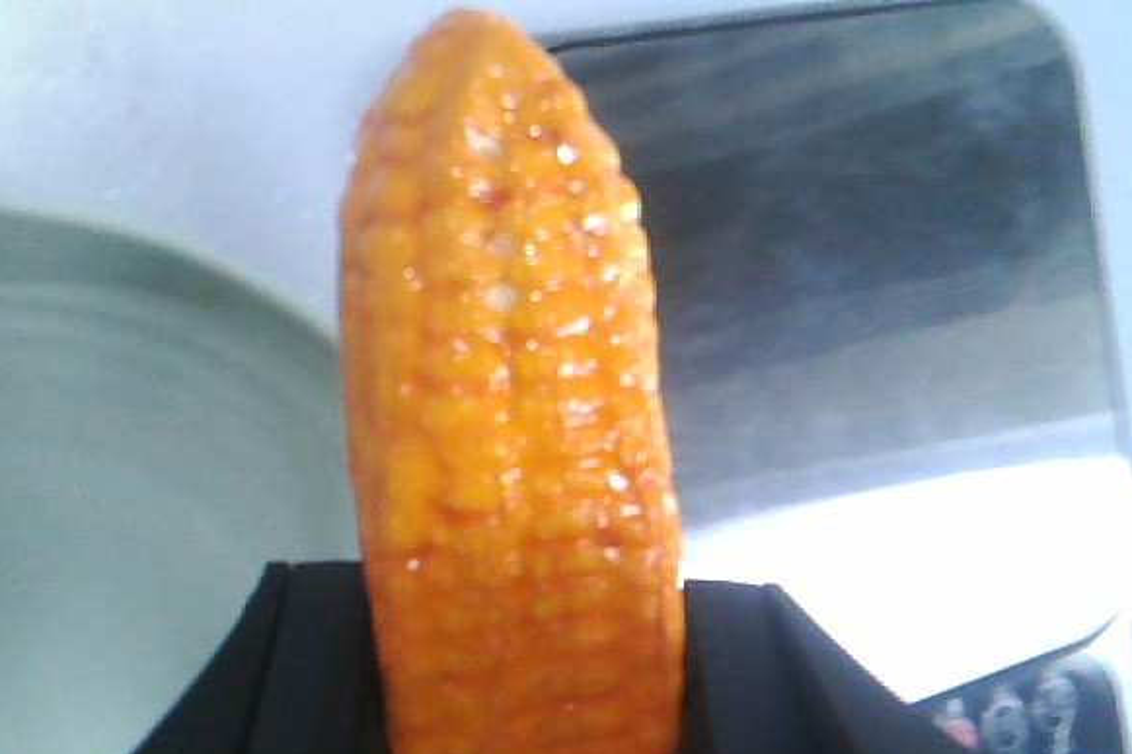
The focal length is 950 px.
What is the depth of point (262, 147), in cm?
19.7
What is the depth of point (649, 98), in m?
0.178
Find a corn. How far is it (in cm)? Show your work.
Location: (511, 447)
Edge pixels: (352, 434), (662, 401)
Apparent size = sqrt((662 - 352)**2 + (434 - 401)**2) = 312 px
Physical size ~ 3.0 cm
Depth = focal length * physical size / apparent size = 950 * 3.0 / 312 = 9.1 cm
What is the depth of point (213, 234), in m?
0.193
